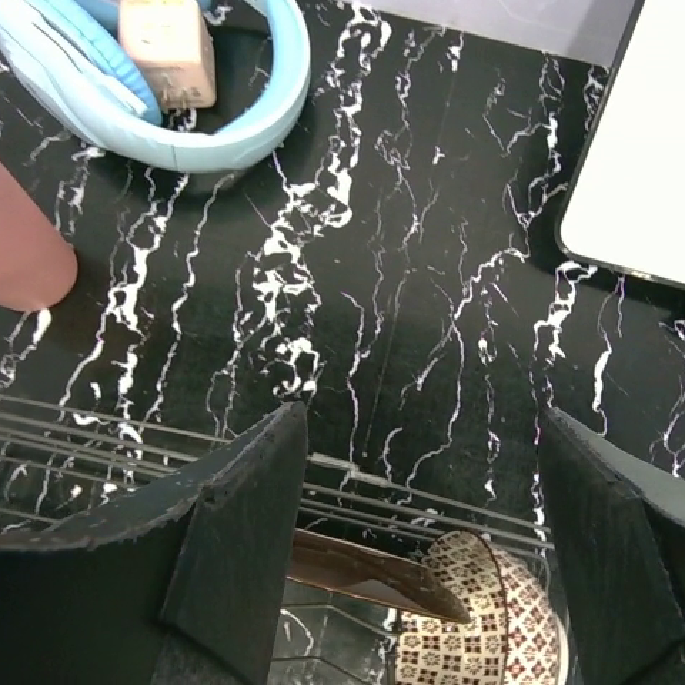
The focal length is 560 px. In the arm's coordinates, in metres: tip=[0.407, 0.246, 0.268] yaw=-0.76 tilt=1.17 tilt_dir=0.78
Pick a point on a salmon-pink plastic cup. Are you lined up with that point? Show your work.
Salmon-pink plastic cup: pixel (20, 267)
Spot straight below the gripper: (393, 484)
Gap right in the image ≈ -0.233 m
Gap up in the image ≈ 0.125 m
Image right, in the arm's axes = (cos(yaw), sin(yaw)) = (cos(-0.76), sin(-0.76)) = (0.725, -0.689)
Image up, in the arm's axes = (-sin(yaw), cos(yaw)) = (0.689, 0.725)
Move = gap right · image right + gap up · image up = -0.233 · (0.725, -0.689) + 0.125 · (0.689, 0.725) = (-0.083, 0.251) m
Goal = tip + move = (0.407, 0.246) + (-0.083, 0.251) = (0.324, 0.497) m
Distance to move = √((-0.083)² + 0.251²) = 0.264 m
Lined up (within 0.02 m)? 0.264 ≥ 0.02, so no
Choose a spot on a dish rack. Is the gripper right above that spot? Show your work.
Dish rack: pixel (42, 463)
Spot straight below the gripper: (393, 484)
Gap right in the image ≈ -0.236 m
Gap up in the image ≈ 0.013 m
Image right, in the arm's axes = (cos(yaw), sin(yaw)) = (cos(-0.76), sin(-0.76)) = (0.725, -0.689)
Image up, in the arm's axes = (-sin(yaw), cos(yaw)) = (0.689, 0.725)
Move = gap right · image right + gap up · image up = -0.236 · (0.725, -0.689) + 0.013 · (0.689, 0.725) = (-0.162, 0.172) m
Goal = tip + move = (0.407, 0.246) + (-0.162, 0.172) = (0.245, 0.418) m
Distance to move = √((-0.162)² + 0.172²) = 0.236 m
Lined up (within 0.02 m)? 0.236 ≥ 0.02, so no
